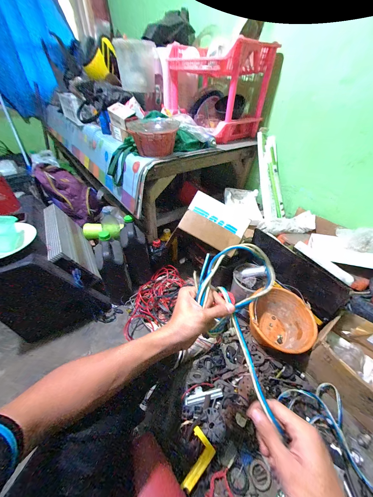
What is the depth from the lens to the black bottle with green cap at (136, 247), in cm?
94.1
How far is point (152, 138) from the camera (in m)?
0.719
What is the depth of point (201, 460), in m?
0.517
